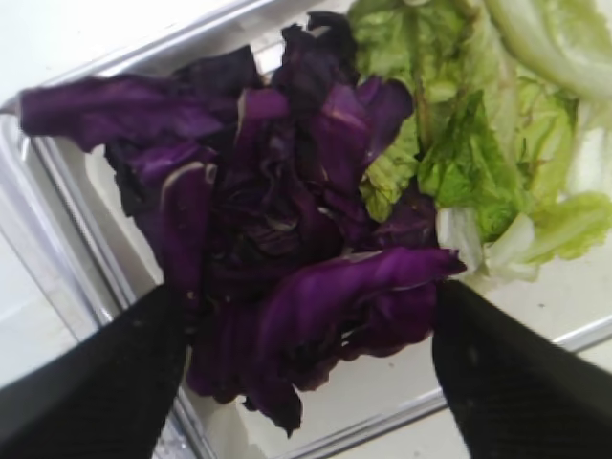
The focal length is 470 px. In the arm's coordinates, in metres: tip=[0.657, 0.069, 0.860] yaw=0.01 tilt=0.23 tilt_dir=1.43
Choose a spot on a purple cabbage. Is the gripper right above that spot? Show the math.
Purple cabbage: at (286, 220)
Going straight down, the gripper lands at: (305, 273)
Offset right in the picture ≈ -0.006 m
Offset up in the picture ≈ 0.017 m
Picture right, in the arm's axes = (cos(yaw), sin(yaw)) = (cos(0.01), sin(0.01)) = (1.000, 0.010)
Picture up, in the arm's axes = (-sin(yaw), cos(yaw)) = (-0.010, 1.000)
Move = offset right * picture right + offset up * picture up = -0.006 * (1.000, 0.010) + 0.017 * (-0.010, 1.000) = (-0.006, 0.017) m
Target = tip + move = (0.657, 0.069) + (-0.006, 0.017) = (0.651, 0.086) m
Distance to move = sqrt((-0.006)^2 + 0.017^2) = 0.018 m
Lined up (within 0.02 m)? 0.018 < 0.02, so yes
